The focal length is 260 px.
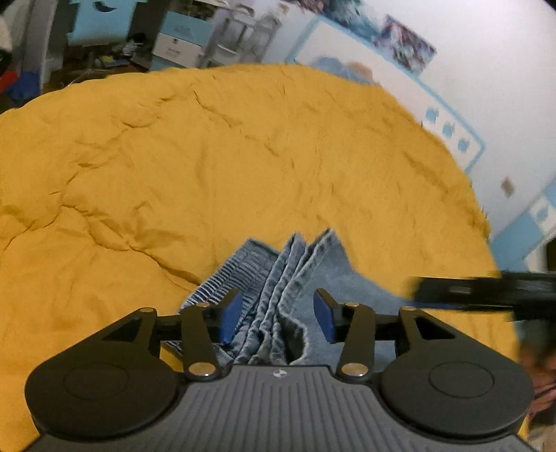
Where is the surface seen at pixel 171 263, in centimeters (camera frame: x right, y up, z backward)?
(-10.9, -3.3, -24.2)

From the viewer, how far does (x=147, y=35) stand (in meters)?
1.374

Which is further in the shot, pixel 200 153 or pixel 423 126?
pixel 423 126

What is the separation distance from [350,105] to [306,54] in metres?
0.849

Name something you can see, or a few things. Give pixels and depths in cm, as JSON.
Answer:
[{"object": "orange bedspread", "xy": [209, 156], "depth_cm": 37.6}]

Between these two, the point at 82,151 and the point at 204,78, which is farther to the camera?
the point at 204,78

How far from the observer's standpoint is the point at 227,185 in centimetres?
36.1

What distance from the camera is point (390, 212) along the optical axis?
2.058 feet

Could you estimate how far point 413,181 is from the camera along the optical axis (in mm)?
944

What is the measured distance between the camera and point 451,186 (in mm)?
1163

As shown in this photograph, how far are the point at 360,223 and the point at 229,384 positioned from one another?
484 millimetres

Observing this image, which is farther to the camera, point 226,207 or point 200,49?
point 200,49

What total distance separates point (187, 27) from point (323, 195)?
65.01 inches

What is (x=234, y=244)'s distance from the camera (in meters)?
0.300

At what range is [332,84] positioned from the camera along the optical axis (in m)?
1.049

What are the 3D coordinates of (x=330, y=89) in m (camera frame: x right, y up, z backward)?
(0.222, 0.630, -1.024)

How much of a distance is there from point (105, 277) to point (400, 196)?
786mm

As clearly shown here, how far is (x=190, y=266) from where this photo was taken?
25.0cm
